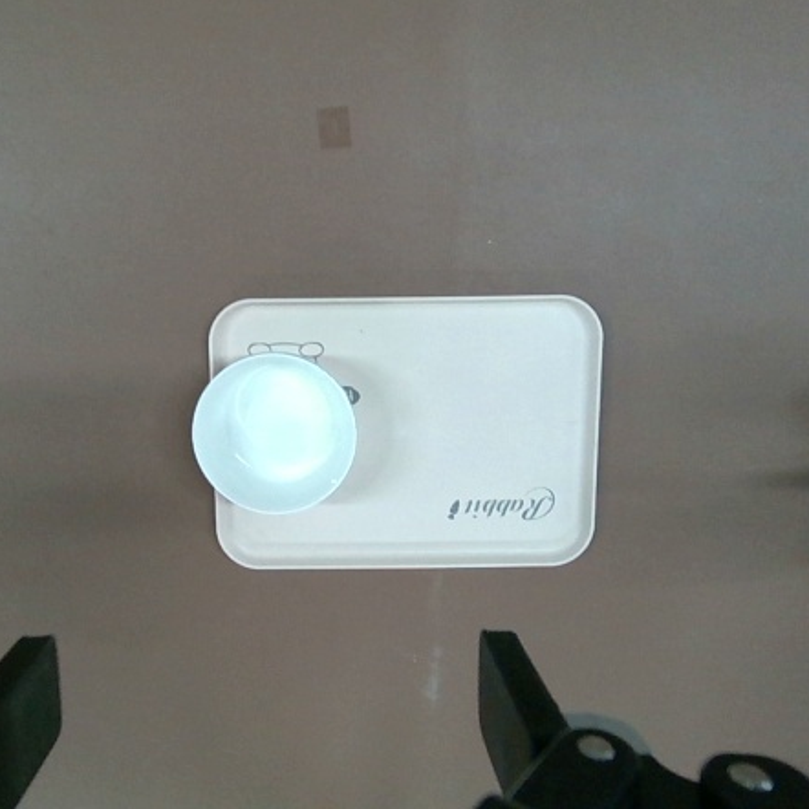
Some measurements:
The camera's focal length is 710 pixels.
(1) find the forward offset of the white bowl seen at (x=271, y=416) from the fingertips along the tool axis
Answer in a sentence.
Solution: For the fingertips to be even with the white bowl seen at (x=271, y=416), the arm must advance 39.3 cm.
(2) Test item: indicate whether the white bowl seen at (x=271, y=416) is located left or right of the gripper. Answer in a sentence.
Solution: With the gripper as reference, the white bowl seen at (x=271, y=416) sits to the left.
